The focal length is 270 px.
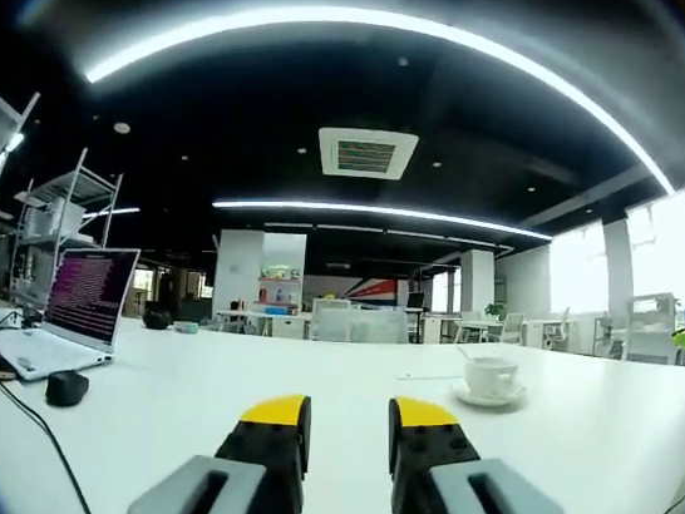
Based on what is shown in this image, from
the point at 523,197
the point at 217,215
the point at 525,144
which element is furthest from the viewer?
the point at 217,215

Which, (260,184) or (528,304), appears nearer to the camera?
(260,184)

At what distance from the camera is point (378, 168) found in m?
2.898

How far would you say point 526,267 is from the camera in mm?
5305

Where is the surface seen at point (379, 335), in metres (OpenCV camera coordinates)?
(0.181, 0.380, 1.245)

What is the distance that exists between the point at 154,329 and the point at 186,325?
153 millimetres

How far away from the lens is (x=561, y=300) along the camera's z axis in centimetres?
411.5

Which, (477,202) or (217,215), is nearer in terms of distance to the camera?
(477,202)

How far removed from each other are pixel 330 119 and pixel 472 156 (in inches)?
66.43

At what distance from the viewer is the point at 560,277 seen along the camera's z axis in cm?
424.0

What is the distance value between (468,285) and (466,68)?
5152mm

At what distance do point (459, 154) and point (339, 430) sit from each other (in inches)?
125.18

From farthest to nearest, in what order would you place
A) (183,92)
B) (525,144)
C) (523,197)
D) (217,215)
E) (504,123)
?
(217,215), (523,197), (525,144), (504,123), (183,92)

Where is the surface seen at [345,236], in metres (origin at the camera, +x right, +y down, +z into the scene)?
(0.067, -0.435, 5.600)

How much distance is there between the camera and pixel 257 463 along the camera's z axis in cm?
5.8

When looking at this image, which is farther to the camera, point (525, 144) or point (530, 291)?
point (530, 291)

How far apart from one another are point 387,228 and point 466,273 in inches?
92.15

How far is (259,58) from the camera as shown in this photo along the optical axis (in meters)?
1.615

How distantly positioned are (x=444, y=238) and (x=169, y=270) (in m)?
6.020

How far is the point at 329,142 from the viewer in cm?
245.4

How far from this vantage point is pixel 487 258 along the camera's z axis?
5957 millimetres

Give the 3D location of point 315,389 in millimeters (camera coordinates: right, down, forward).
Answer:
(-51, 247, 453)

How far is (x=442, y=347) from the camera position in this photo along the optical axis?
100.6 cm
